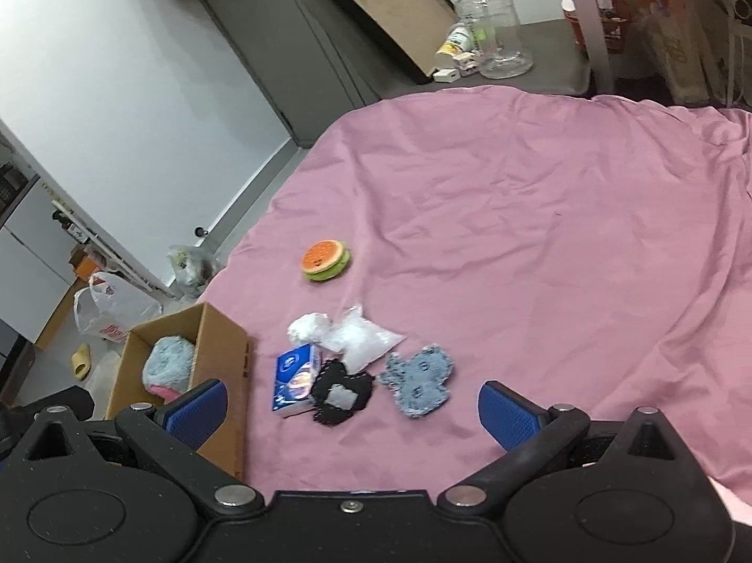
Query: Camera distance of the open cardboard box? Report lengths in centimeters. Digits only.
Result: 41.4
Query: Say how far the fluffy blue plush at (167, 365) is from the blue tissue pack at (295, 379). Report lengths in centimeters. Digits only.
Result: 16.6
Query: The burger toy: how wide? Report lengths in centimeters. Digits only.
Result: 6.3
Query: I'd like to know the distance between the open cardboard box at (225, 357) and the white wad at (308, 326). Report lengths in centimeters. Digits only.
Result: 10.0
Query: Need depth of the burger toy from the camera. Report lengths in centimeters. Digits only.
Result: 46.9
